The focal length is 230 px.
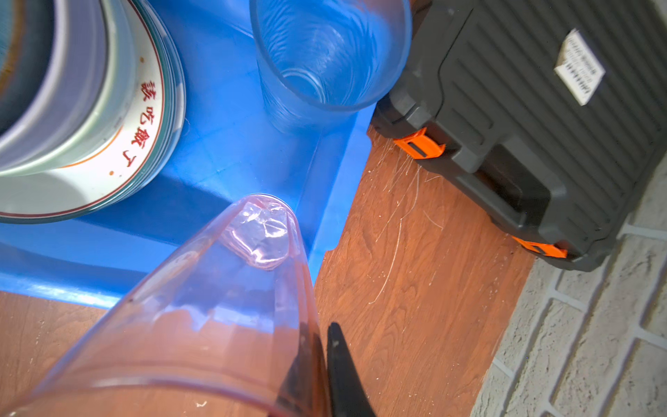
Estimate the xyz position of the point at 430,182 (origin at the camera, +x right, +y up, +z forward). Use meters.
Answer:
(0.148, 0.026, 0.312)

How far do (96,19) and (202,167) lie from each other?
13.3cm

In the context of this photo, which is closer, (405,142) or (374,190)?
(405,142)

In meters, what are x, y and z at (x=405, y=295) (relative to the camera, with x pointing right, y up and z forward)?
(0.122, -0.123, 0.329)

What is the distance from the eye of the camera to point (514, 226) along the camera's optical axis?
292mm

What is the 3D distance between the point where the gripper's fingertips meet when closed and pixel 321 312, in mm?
225

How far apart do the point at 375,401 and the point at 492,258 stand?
267 mm

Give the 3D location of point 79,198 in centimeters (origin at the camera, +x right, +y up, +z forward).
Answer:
(-19.5, 0.3, 18.9)

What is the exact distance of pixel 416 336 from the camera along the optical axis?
34.5cm

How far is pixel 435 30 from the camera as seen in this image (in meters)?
0.203

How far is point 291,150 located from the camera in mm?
260

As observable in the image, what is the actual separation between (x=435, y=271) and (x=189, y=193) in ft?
1.089

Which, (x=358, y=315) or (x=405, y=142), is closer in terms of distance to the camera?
(x=405, y=142)

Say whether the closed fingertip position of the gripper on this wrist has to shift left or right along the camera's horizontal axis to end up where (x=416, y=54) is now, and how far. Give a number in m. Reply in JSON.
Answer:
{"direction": "right", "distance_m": 0.085}

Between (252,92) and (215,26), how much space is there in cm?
6.3

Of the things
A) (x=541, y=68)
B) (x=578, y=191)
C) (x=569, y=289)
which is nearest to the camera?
(x=541, y=68)

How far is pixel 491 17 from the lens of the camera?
212 mm

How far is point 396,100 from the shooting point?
8.21 inches

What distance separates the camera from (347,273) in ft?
0.995

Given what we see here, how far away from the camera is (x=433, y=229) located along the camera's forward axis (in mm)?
324

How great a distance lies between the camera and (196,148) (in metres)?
0.237

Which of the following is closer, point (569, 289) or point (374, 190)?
point (374, 190)

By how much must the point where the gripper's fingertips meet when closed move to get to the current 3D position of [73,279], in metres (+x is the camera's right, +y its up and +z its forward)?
(-0.160, 0.004, 0.058)

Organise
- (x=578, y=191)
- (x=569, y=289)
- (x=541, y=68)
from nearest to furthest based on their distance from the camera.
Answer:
(x=541, y=68), (x=578, y=191), (x=569, y=289)

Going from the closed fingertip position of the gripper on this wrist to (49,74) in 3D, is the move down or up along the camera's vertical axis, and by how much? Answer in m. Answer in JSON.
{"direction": "up", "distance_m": 0.104}

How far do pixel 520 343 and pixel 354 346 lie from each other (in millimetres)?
308

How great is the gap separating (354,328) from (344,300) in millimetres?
44
